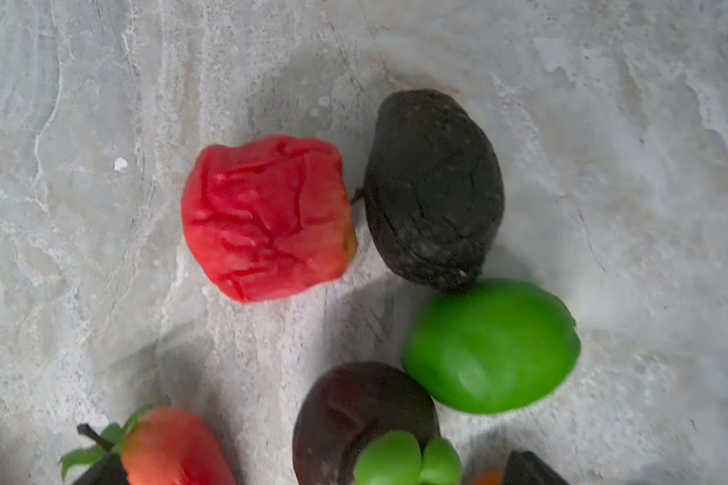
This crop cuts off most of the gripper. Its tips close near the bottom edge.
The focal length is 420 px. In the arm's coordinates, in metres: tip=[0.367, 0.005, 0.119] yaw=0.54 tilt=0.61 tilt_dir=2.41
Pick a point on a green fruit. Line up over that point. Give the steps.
Green fruit: pixel (492, 350)
Going straight down, the gripper lands at: (344, 400)
Gap right in the picture ≈ 0.054 m
Gap up in the picture ≈ 0.018 m
Picture right, in the arm's axes = (cos(yaw), sin(yaw)) = (cos(0.54), sin(0.54)) = (0.858, 0.514)
Picture up, in the arm's axes = (-sin(yaw), cos(yaw)) = (-0.514, 0.858)
Move = gap right * picture right + gap up * picture up = 0.054 * (0.858, 0.514) + 0.018 * (-0.514, 0.858) = (0.037, 0.043) m
Goal = tip + move = (0.367, 0.005) + (0.037, 0.043) = (0.404, 0.048) m
Length of the move = sqrt(0.037^2 + 0.043^2) = 0.057 m
Already lined up (within 0.02 m)? 0.057 >= 0.02, so no
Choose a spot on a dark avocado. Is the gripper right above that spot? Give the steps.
Dark avocado: pixel (431, 179)
Going straight down, the gripper lands at: (344, 400)
Gap right in the picture ≈ 0.034 m
Gap up in the picture ≈ 0.076 m
Picture right, in the arm's axes = (cos(yaw), sin(yaw)) = (cos(0.54), sin(0.54)) = (0.858, 0.514)
Picture up, in the arm's axes = (-sin(yaw), cos(yaw)) = (-0.514, 0.858)
Move = gap right * picture right + gap up * picture up = 0.034 * (0.858, 0.514) + 0.076 * (-0.514, 0.858) = (-0.010, 0.083) m
Goal = tip + move = (0.367, 0.005) + (-0.010, 0.083) = (0.357, 0.088) m
Length of the move = sqrt((-0.010)^2 + 0.083^2) = 0.084 m
Lined up (within 0.02 m)? 0.084 >= 0.02, so no
